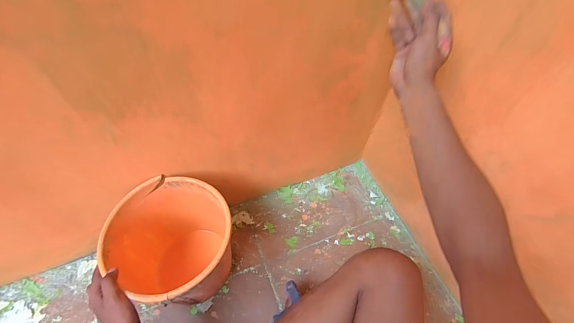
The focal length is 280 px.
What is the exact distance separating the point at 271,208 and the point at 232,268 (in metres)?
0.195

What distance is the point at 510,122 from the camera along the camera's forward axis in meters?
0.447

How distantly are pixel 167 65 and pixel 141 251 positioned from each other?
1.421 ft

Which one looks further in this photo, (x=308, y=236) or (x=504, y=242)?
(x=308, y=236)

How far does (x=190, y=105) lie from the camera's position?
0.485 m

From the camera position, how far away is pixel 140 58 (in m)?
0.390

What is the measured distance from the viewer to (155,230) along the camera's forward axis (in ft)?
2.172

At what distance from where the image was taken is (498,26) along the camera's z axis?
425 mm

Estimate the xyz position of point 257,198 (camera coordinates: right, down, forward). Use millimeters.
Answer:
(-90, 114, 848)

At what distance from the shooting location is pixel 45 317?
2.116 ft

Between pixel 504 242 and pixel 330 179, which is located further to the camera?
pixel 330 179

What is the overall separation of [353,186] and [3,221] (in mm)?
854

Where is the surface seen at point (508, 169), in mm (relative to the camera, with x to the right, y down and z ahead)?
(374, 14, 471)

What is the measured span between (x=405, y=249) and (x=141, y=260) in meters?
0.665

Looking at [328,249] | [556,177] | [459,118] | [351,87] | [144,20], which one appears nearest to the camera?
[144,20]

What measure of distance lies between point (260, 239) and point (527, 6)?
702 mm

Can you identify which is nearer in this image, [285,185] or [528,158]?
[528,158]

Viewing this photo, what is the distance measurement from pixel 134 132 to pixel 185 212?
31.1 centimetres

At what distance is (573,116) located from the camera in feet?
1.214

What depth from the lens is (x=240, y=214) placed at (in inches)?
31.67

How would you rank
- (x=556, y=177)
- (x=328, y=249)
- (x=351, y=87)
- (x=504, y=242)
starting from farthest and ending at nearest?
(x=328, y=249)
(x=351, y=87)
(x=556, y=177)
(x=504, y=242)

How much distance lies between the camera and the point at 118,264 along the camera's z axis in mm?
565

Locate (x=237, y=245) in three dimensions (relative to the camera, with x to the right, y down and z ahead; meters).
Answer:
(-0.135, 0.229, 0.754)
